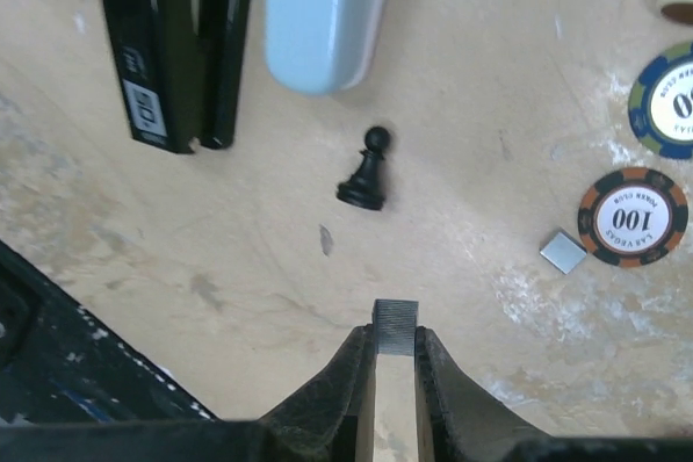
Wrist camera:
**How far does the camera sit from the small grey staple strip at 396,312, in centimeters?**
14.4 centimeters, roughly.

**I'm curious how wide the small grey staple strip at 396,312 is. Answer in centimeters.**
1.2 centimeters

